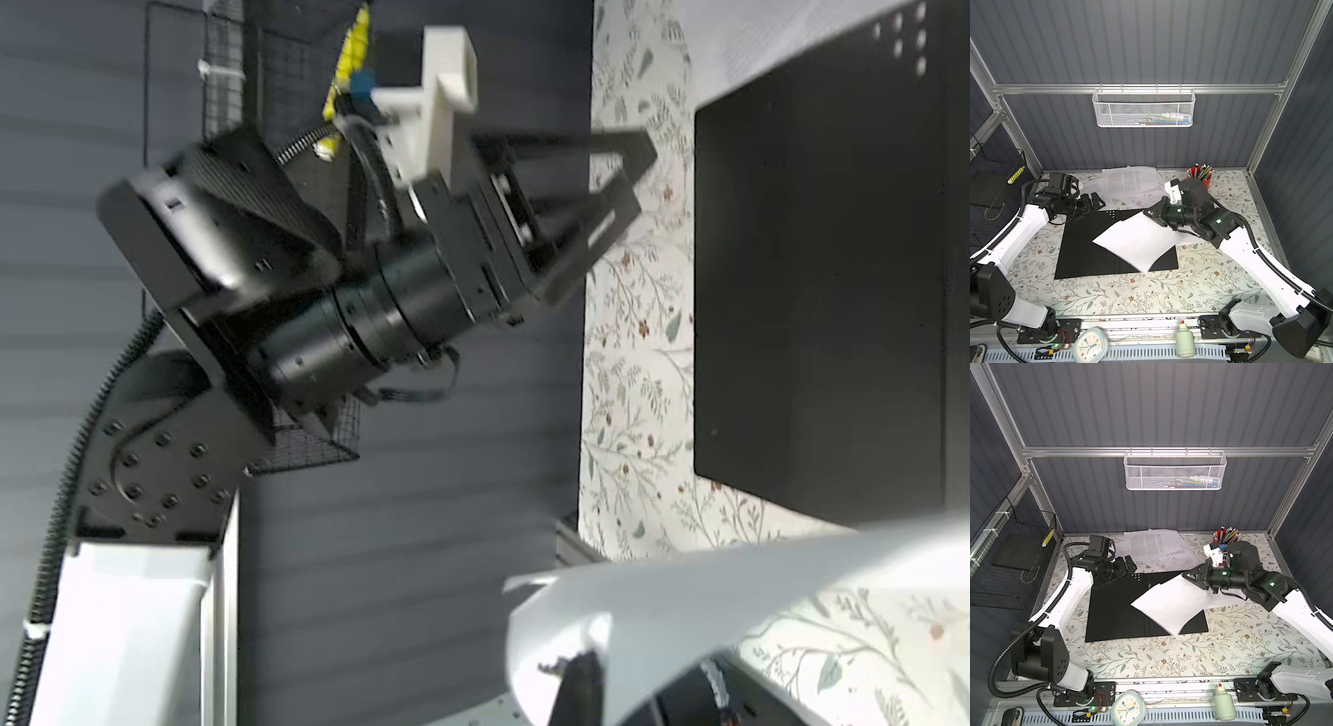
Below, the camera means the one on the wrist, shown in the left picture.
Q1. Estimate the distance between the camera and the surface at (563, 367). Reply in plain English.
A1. The distance between the camera and the surface at (563, 367) comes out to 31.2 inches.

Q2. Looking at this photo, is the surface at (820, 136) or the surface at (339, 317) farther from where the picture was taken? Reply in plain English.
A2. For the surface at (820, 136) versus the surface at (339, 317), the deeper object is the surface at (820, 136).

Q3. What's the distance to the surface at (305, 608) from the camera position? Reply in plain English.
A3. The estimated depth of the surface at (305, 608) from the camera is 28.7 inches.

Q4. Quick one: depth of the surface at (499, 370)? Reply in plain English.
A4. The camera is separated from the surface at (499, 370) by 30.2 inches.

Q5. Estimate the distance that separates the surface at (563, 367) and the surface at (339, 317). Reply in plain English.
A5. The actual distance between the surface at (563, 367) and the surface at (339, 317) is close to 20.1 inches.

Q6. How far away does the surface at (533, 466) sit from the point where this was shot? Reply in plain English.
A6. The surface at (533, 466) has a depth from the camera of 31.4 inches.

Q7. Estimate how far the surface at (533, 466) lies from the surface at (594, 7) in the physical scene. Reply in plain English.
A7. The 3D distance between the surface at (594, 7) and the surface at (533, 466) comes to 21.1 inches.

